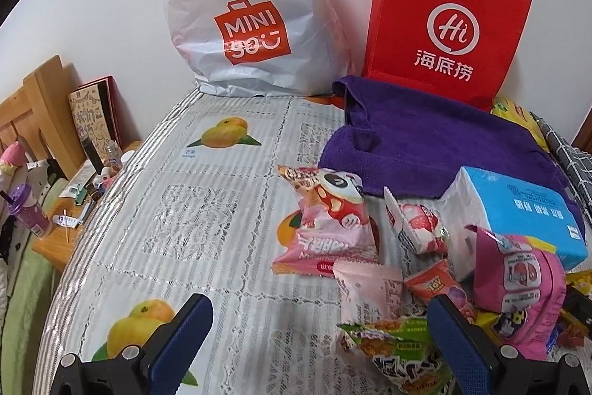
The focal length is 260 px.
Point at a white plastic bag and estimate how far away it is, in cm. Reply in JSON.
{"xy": [252, 19], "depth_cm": 25.3}
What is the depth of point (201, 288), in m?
0.17
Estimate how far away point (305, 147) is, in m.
0.28
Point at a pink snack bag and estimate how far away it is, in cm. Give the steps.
Pixel: (335, 228)
Edge pixels: (324, 275), (330, 169)
Span in pixels = √((330 - 324)² + (275 - 169)²) = 106 px
Actual span ≈ 6.9 cm
Distance = focal length × actual span / span in pixels = 260 × 6.9 / 106 = 16.9 cm
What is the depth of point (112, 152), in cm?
44.0
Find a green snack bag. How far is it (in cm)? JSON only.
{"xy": [401, 348], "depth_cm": 11.2}
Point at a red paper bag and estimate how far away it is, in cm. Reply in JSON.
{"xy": [446, 25], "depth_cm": 26.3}
